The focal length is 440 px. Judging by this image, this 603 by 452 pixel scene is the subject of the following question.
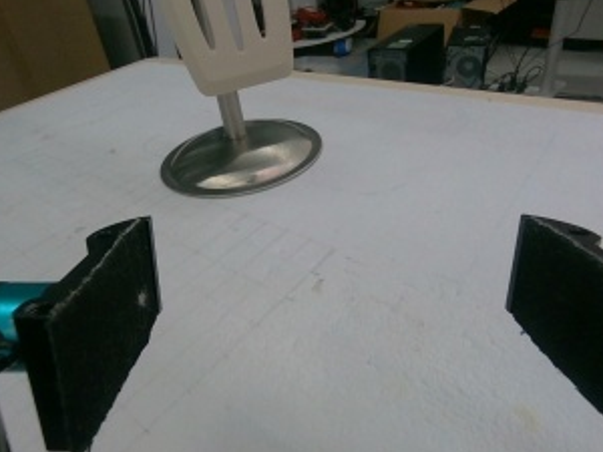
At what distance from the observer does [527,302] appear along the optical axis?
0.313 feet

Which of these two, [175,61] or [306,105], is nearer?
[306,105]

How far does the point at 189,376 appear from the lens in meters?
0.21

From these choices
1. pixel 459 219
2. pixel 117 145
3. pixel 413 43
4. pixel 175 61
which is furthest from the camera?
pixel 413 43

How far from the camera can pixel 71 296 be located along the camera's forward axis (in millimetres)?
66

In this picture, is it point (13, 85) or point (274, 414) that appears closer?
point (274, 414)

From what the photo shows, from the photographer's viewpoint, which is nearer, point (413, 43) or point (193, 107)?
point (193, 107)

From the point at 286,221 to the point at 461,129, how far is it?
0.19 metres

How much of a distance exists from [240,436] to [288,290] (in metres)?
0.09

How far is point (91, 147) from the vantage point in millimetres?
458

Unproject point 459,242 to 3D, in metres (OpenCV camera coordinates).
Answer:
(0.093, 0.009, 0.260)

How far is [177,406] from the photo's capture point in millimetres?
194

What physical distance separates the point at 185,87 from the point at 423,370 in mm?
520

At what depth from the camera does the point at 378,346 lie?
20.7cm

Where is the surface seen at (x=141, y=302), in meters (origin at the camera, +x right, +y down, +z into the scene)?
(-0.033, 0.016, 0.090)

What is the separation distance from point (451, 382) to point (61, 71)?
2.10m

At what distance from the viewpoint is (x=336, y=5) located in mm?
3268

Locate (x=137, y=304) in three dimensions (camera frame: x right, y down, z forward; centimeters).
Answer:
(-3.4, 1.6, 8.9)

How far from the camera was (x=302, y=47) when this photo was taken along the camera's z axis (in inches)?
111.22

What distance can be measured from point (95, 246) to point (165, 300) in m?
0.18

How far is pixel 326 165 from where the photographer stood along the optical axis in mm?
357

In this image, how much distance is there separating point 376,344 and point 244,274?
92 mm

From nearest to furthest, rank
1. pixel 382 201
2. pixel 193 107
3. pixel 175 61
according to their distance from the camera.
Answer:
pixel 382 201
pixel 193 107
pixel 175 61
